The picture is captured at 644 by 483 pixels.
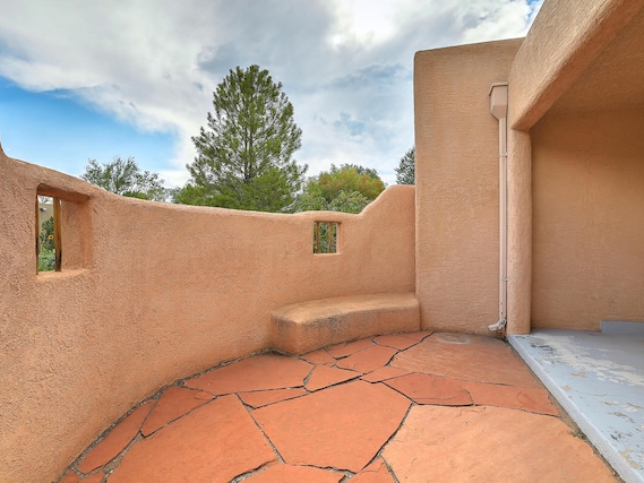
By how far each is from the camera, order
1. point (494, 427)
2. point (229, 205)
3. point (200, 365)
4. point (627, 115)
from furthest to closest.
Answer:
point (229, 205) → point (627, 115) → point (200, 365) → point (494, 427)

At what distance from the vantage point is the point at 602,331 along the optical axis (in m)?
3.66

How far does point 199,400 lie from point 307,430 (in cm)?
97

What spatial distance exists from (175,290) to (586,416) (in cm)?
323

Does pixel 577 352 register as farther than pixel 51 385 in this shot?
Yes

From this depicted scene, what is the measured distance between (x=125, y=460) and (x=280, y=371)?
1425mm

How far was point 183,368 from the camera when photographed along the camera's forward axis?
2.75 m

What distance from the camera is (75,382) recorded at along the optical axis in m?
1.73

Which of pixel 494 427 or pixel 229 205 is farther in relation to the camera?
pixel 229 205

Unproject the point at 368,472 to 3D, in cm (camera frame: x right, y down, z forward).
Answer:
(27, 132, 167)

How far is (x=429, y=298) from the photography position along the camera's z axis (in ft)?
13.8

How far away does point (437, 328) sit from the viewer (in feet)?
13.7

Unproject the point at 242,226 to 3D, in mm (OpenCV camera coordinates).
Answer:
(-869, -163, 3243)

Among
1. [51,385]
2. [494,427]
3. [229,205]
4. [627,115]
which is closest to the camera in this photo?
[51,385]

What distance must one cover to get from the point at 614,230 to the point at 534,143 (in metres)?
1.48

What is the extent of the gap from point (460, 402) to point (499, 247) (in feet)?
7.54

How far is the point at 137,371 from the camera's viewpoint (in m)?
2.31

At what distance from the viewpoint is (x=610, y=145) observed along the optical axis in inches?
144

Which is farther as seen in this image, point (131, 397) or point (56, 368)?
point (131, 397)

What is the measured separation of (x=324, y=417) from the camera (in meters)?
2.21

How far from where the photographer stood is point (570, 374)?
255cm

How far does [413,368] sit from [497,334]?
1655 millimetres

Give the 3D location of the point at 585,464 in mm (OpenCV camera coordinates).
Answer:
(1527, 1289, 1661)
